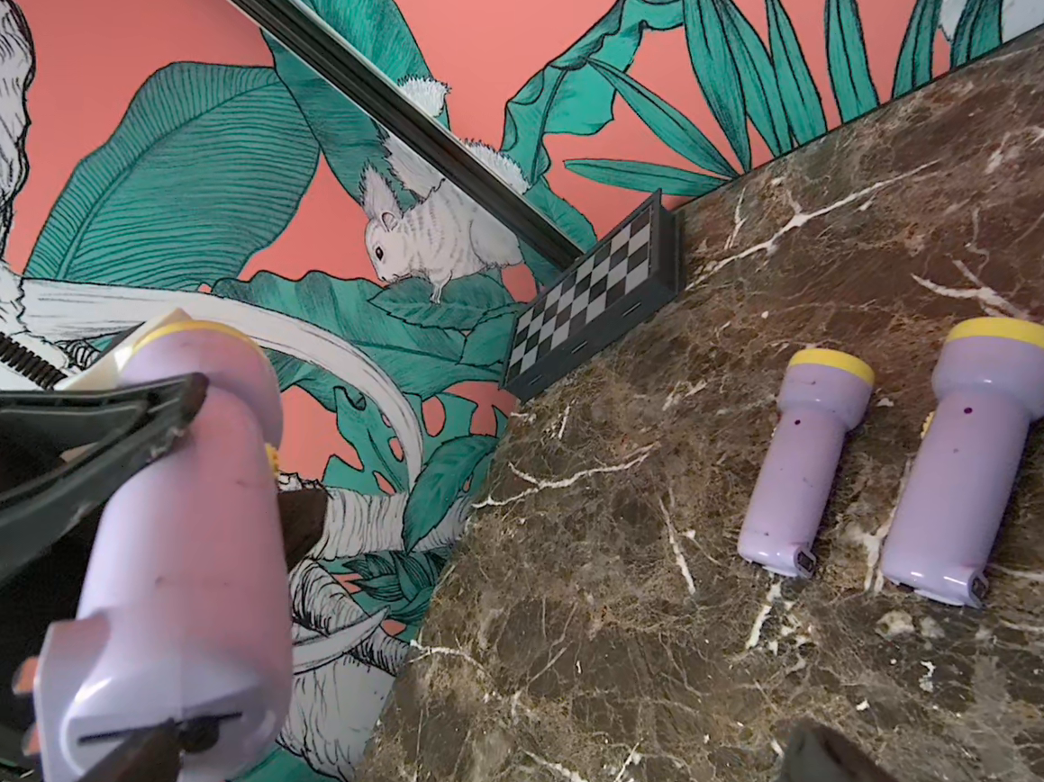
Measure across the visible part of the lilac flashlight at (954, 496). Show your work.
True span ≈ 12.2 cm
Edges: (919, 593), (1018, 321)
Span in pixels = √((1018 − 919)² + (593 − 321)²) = 289 px
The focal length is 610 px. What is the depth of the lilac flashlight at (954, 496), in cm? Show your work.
Depth = focal length × true span / span in pixels = 610 × 12.2 / 289 = 25.8 cm
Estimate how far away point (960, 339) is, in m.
0.286
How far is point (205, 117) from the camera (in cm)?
67.8
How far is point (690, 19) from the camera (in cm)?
52.1
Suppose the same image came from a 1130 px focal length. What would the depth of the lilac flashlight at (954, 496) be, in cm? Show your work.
Depth = focal length × true span / span in pixels = 1130 × 12.2 / 289 = 47.7 cm
